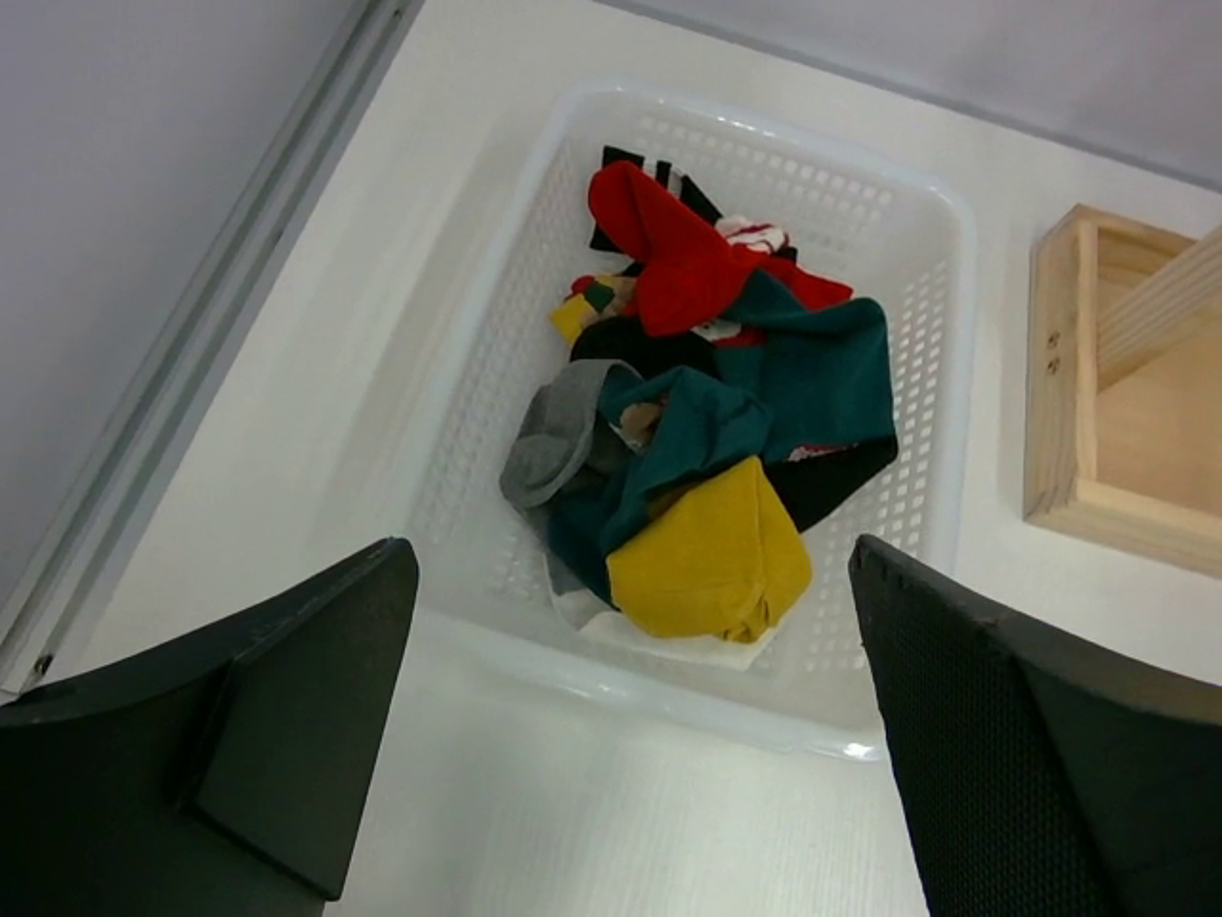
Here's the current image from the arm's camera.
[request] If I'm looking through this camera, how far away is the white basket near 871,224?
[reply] Close to 47.6cm.
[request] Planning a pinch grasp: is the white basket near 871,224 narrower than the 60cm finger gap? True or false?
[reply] true
